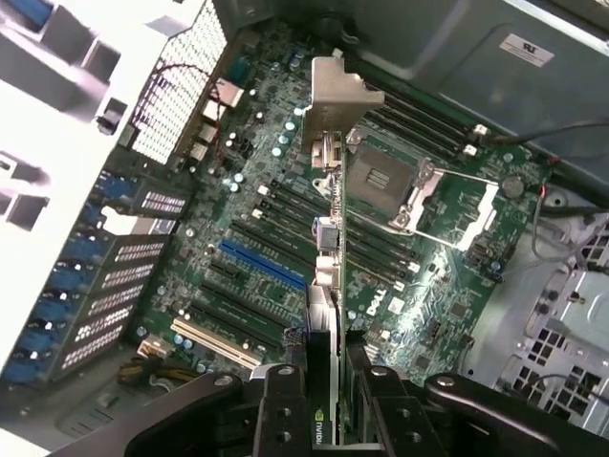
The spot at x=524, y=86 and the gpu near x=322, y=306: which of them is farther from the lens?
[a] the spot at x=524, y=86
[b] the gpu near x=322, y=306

a

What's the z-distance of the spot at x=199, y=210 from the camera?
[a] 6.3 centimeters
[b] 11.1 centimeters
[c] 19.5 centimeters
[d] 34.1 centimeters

d

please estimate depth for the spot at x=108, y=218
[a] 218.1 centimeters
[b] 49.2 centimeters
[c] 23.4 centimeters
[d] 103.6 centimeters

c

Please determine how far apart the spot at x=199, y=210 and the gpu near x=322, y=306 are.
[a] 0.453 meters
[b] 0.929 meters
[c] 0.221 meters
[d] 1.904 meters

c

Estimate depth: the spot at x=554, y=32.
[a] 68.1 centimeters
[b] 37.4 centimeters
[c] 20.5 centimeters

c

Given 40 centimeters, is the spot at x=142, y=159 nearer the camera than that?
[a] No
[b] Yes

b

